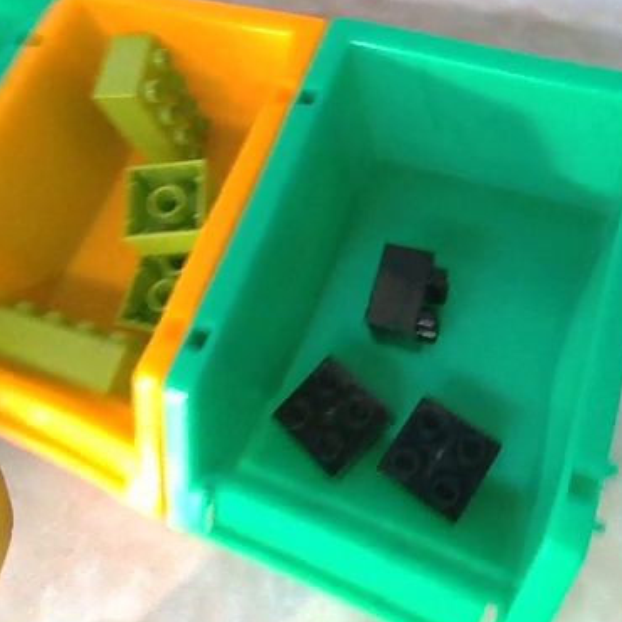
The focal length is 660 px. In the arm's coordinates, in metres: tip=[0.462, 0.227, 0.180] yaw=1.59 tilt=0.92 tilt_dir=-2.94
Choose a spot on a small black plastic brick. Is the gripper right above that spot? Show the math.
Small black plastic brick: at (441, 456)
Spot straight below the gripper: (423, 534)
Offset right in the image ≈ 0.008 m
Offset up in the image ≈ 0.024 m
Image right, in the arm's axes = (cos(yaw), sin(yaw)) = (cos(1.59), sin(1.59)) = (-0.019, 1.000)
Image up, in the arm's axes = (-sin(yaw), cos(yaw)) = (-1.000, -0.019)
Move = offset right * image right + offset up * image up = 0.008 * (-0.019, 1.000) + 0.024 * (-1.000, -0.019) = (-0.024, 0.008) m
Target = tip + move = (0.462, 0.227) + (-0.024, 0.008) = (0.438, 0.235) m
Distance to move = sqrt((-0.024)^2 + 0.008^2) = 0.025 m
Lined up (within 0.02 m)? 0.025 >= 0.02, so no
